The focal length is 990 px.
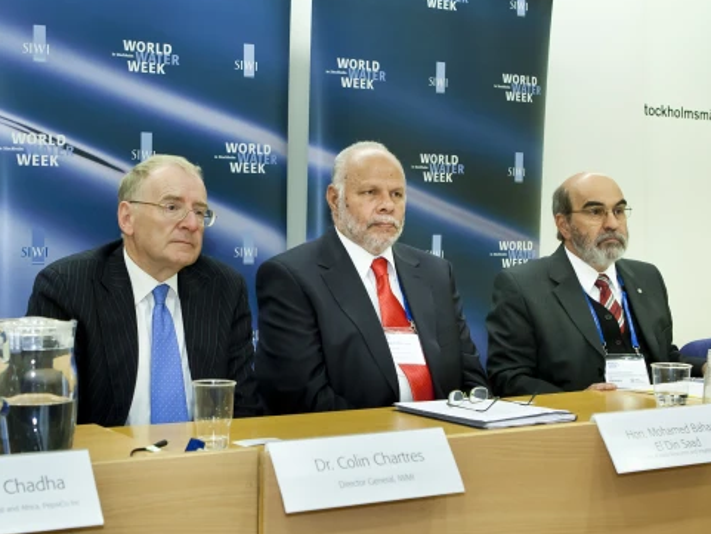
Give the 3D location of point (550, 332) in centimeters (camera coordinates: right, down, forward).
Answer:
(61, 21, 318)

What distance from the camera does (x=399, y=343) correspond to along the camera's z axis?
2.87m

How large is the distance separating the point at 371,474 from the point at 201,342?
134 cm

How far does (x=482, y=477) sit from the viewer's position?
1.53 m

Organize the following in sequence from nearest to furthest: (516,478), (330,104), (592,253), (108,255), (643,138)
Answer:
(516,478) < (108,255) < (592,253) < (330,104) < (643,138)

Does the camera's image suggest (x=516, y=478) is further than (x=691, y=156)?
No

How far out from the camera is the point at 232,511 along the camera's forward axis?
4.34ft

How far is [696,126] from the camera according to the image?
5.36 metres

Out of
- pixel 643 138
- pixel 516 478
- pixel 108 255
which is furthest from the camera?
pixel 643 138

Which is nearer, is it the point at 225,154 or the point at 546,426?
the point at 546,426

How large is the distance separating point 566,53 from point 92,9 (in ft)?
7.73

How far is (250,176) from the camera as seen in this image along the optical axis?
156 inches

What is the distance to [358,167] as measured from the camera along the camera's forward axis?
3.21 metres

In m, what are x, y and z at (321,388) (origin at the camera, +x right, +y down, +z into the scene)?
(-0.09, 0.33, 2.72)

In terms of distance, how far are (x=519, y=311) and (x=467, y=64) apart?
1.55m

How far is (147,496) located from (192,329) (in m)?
1.42

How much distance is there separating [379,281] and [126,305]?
0.78m

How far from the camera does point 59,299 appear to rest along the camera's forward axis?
2.56 m

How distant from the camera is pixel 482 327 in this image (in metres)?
4.46

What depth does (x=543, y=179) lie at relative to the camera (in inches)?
189

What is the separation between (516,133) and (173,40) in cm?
161

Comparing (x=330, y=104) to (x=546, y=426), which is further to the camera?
(x=330, y=104)

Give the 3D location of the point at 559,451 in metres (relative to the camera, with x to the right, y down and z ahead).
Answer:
(0.33, 0.30, 1.63)
